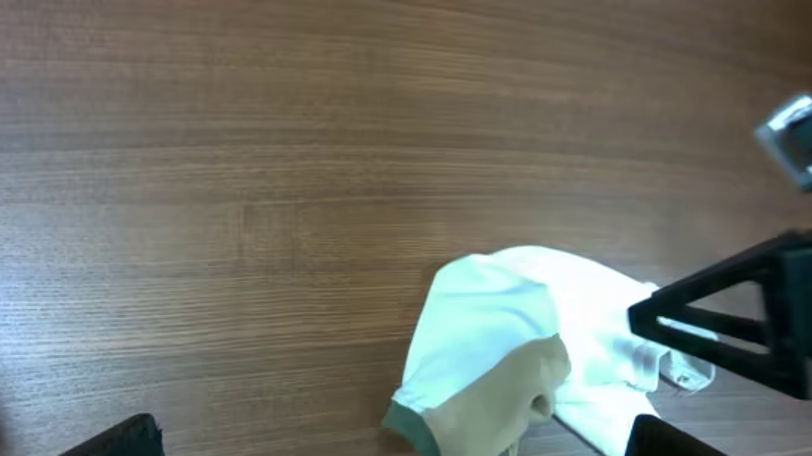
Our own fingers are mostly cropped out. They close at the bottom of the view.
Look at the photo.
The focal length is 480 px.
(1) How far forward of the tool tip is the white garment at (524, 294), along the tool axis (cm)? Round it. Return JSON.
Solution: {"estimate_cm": 23}
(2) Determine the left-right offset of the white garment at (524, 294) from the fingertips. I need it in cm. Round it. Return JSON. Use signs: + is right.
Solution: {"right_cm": 9}
